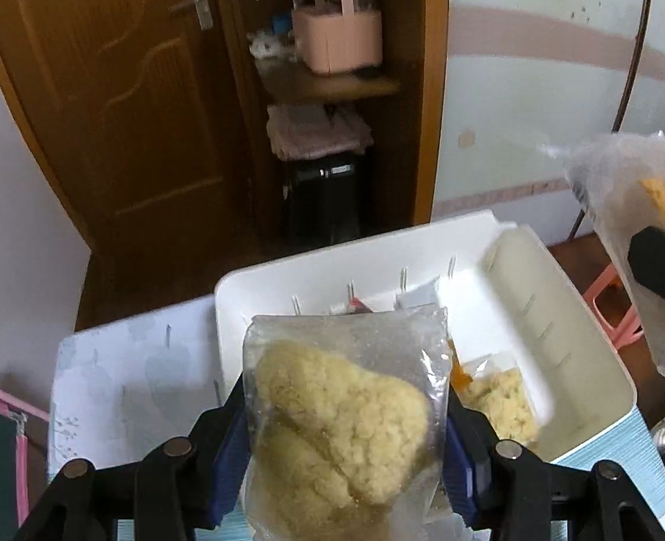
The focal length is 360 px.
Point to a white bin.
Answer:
(569,335)

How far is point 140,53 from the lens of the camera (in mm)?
941

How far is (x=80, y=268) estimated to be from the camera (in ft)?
4.265

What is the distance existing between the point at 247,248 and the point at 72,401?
1.097 metres

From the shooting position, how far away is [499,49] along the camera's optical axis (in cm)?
64.0

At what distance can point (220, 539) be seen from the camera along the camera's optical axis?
24.6cm

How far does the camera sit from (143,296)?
4.262 feet

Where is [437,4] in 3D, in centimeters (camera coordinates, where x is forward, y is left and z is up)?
(52.7, -19.5, 50.5)

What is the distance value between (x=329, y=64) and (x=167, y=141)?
781mm

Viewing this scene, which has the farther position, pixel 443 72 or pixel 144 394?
pixel 443 72

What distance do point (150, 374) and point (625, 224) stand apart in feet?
1.403

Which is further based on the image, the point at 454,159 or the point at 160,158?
the point at 160,158

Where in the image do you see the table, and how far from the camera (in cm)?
[123,389], 35.0 cm

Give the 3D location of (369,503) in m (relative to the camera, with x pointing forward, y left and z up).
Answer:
(0.079, -0.009, -0.060)

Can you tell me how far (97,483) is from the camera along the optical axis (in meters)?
0.060

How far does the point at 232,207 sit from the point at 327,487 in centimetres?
155.8

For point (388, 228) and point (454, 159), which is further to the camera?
point (388, 228)

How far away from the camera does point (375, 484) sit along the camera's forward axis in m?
0.079

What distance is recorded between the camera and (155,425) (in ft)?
1.056
